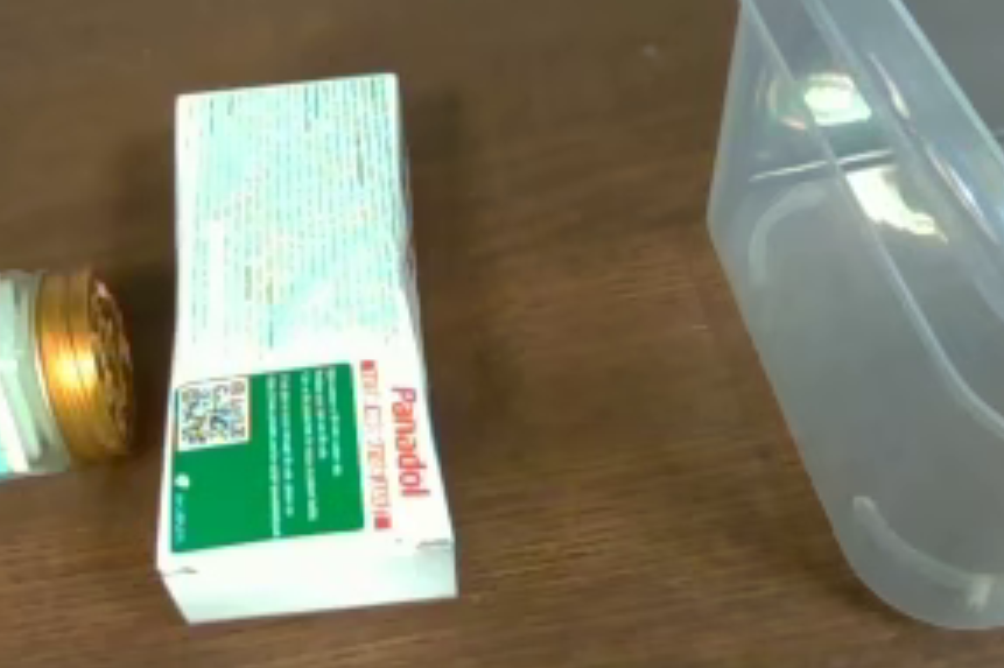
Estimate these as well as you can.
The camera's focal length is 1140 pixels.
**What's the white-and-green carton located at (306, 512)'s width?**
About 4.6 centimetres

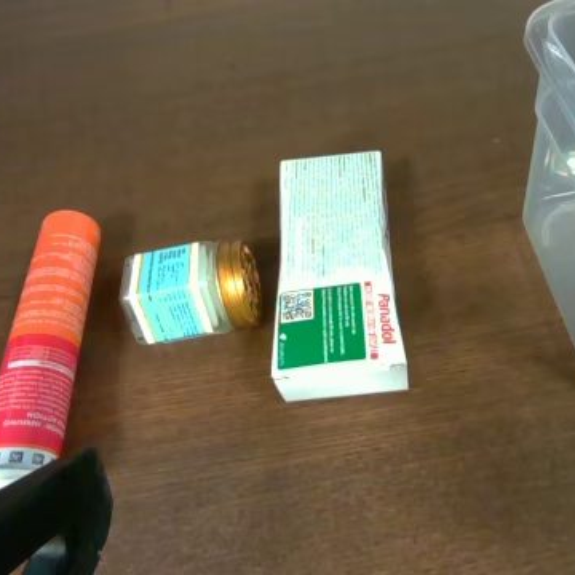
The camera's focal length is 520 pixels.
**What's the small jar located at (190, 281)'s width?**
About 4.0 centimetres

